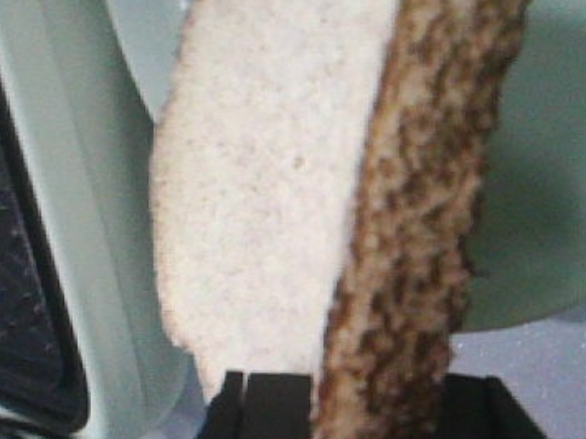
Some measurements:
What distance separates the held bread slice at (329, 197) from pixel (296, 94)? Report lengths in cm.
1.7 cm
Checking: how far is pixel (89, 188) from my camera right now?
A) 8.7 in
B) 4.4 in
A) 8.7 in
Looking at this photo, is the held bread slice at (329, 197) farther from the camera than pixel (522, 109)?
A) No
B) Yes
A) No
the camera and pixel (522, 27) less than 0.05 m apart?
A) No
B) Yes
A) No
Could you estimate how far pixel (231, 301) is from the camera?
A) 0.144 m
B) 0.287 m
A) 0.144 m
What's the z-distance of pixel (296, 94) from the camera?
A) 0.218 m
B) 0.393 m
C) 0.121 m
C) 0.121 m
